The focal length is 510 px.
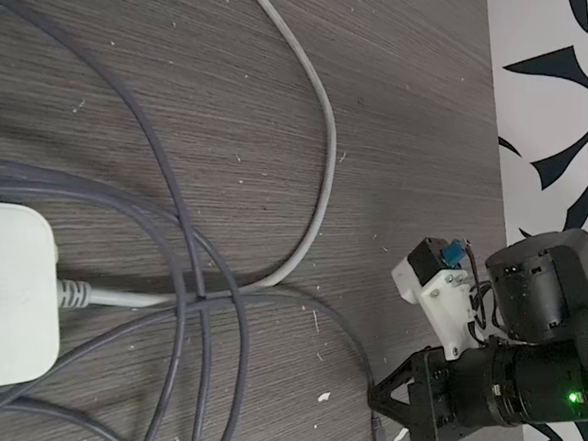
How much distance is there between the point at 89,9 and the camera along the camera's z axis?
340 millimetres

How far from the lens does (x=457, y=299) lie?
0.372m

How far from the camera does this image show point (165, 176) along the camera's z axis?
1.119ft

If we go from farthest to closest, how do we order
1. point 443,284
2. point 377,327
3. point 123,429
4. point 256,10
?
point 377,327, point 256,10, point 443,284, point 123,429

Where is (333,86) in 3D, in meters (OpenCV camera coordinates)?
(0.040, -0.108, 0.474)

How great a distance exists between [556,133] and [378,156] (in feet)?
1.203

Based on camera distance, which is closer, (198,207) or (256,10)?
(198,207)

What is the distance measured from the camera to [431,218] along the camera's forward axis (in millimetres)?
560

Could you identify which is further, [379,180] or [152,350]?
[379,180]

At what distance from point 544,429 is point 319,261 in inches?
20.86

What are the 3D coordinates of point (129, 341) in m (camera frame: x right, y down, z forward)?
(-0.086, 0.066, 0.322)

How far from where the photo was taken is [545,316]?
0.926 feet

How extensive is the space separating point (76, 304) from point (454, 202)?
424 mm

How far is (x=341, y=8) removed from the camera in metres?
0.495

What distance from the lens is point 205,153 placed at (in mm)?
374

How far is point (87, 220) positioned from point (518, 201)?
622 mm

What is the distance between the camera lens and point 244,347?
36.3cm

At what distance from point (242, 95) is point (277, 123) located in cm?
3.3

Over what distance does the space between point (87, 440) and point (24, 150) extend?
139 mm

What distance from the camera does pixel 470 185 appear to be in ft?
2.069

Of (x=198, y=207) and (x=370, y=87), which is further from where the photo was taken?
(x=370, y=87)

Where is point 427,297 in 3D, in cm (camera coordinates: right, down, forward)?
(10.0, 5.3, 37.3)

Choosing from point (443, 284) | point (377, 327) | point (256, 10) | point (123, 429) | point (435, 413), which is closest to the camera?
point (123, 429)
